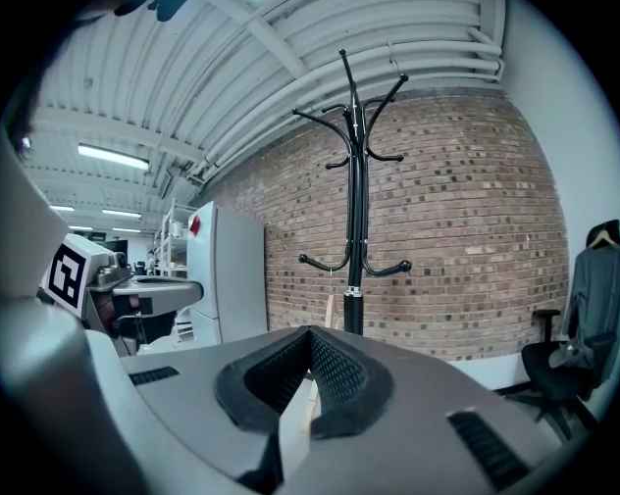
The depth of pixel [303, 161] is 4.3 ft.
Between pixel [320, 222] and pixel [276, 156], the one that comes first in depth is pixel [320, 222].
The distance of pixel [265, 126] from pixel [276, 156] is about 1.1 ft.
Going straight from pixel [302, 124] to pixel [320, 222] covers 3.8 ft.
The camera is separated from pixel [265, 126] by 4.3 ft.
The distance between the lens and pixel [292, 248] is 4.3 ft.
